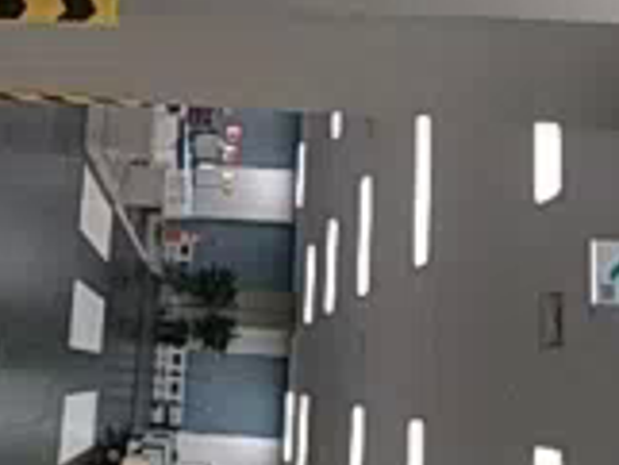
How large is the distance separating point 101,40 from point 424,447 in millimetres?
4653

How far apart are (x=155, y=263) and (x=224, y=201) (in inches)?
53.24

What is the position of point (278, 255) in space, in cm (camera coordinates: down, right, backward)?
(33.7, -50.3, -1233.0)

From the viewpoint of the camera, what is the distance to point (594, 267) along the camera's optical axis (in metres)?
3.132

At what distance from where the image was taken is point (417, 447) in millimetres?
6278

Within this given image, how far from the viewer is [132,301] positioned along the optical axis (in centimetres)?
1087.8

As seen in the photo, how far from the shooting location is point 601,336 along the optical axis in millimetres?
3677

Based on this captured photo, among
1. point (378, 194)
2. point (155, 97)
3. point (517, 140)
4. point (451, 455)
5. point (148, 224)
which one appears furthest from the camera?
point (148, 224)

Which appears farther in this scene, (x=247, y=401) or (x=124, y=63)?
(x=247, y=401)

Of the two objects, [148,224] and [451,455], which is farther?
[148,224]

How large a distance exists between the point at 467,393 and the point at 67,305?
2.930m

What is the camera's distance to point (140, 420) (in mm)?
11903

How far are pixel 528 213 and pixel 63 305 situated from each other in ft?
10.733

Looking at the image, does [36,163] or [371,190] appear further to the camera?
[371,190]

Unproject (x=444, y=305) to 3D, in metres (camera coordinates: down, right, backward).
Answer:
(0.502, 0.881, -6.024)

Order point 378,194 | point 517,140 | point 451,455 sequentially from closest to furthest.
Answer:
point 517,140
point 451,455
point 378,194

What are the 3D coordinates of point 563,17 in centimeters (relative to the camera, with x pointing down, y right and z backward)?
(-54.3, 61.9, -225.0)

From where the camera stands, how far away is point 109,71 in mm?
2564

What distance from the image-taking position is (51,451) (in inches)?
229.26

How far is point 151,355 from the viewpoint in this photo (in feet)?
39.417

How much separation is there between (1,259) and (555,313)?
2.731 metres

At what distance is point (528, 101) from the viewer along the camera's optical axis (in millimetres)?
2816

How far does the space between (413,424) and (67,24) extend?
500.4cm
